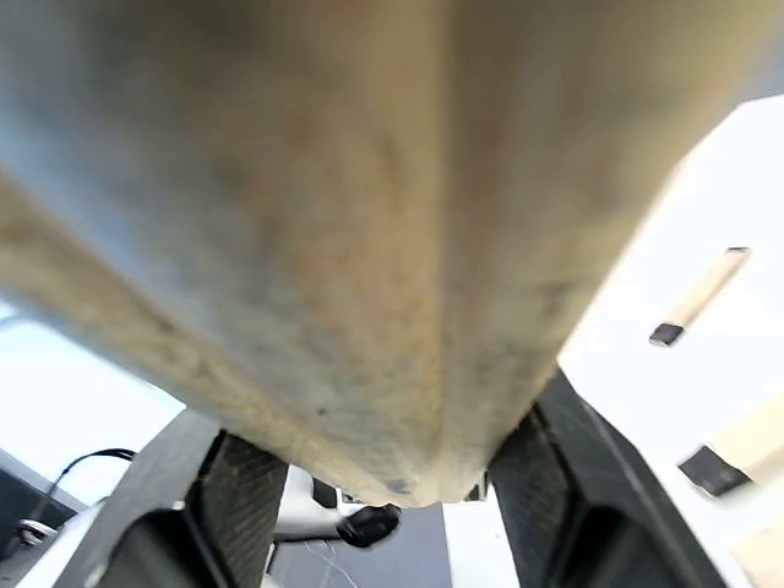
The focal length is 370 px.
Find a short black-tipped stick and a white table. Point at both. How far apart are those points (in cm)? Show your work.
Short black-tipped stick: at (700, 298), depth: about 39.4 cm
White table: at (625, 393), depth: about 39.0 cm
Difference in the image plane: about 13.0 cm
Depth difference = 39.4 - 39.0 = 0.4 cm
Distance = sqrt(difference in the image plane^2 + depth difference^2) = sqrt(13.0^2 + 0.4^2) = 13.0 cm
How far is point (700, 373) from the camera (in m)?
0.342
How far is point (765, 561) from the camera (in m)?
0.202
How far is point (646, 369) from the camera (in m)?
0.392
